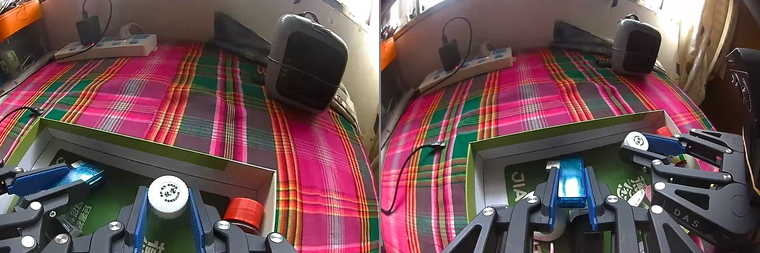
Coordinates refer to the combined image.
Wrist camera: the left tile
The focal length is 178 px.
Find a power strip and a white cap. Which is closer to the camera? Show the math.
Power strip: at (107, 46), depth ~ 31.0 cm
White cap: at (168, 194), depth ~ 11.2 cm
Compare the depths: 11.2 < 31.0
Closer: white cap
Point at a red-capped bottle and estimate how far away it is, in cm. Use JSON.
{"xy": [244, 210], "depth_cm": 10.2}
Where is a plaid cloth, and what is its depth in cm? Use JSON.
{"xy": [138, 92], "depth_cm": 23.3}
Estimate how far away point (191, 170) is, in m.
0.14
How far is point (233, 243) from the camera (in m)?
0.07
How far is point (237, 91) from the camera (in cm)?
23.4
